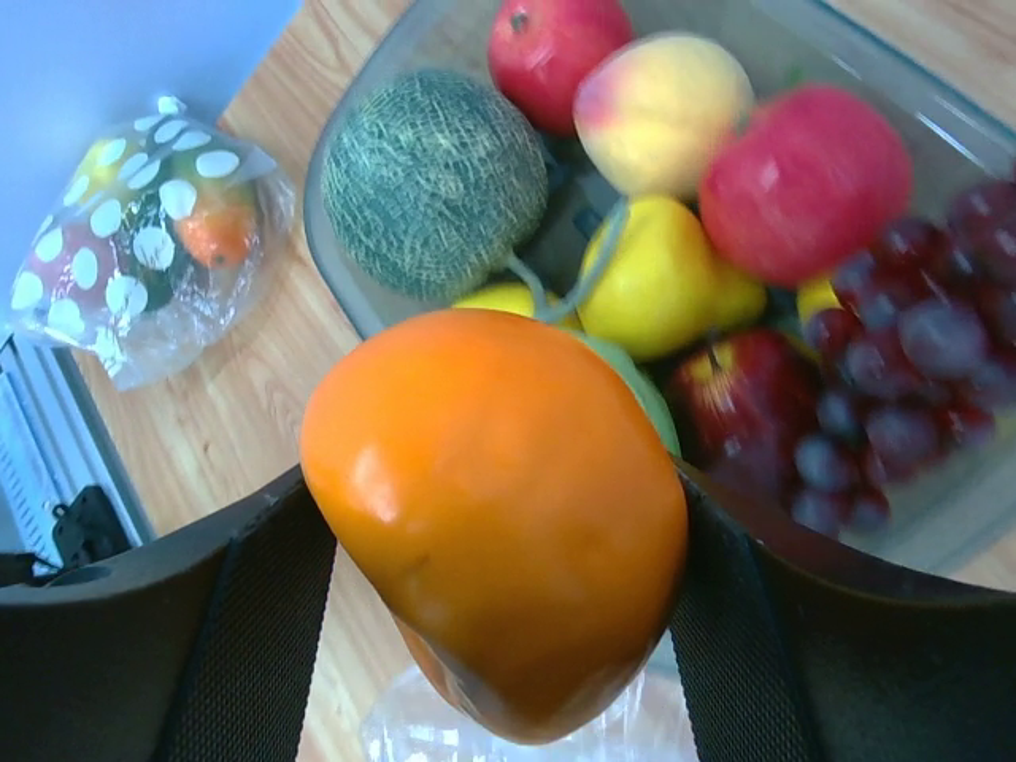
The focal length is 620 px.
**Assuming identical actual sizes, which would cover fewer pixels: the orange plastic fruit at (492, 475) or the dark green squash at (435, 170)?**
The dark green squash.

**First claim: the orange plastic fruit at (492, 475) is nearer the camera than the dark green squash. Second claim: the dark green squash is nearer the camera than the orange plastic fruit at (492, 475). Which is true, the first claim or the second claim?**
The first claim.

